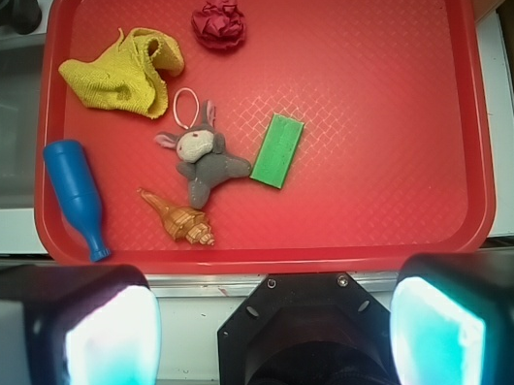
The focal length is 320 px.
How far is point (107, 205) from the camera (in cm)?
29.6
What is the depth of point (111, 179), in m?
0.298
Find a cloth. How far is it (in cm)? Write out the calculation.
Location: (124, 72)
Opposite edges: (113, 110), (127, 35)
Size in the image = sqrt((127 - 113)^2 + (110 - 35)^2) = 76 px
True size: about 7.0 cm
Depth = focal length * true size / size in the image = 320 * 7.0 / 76 = 29.5 cm
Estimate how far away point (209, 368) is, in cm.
28.1
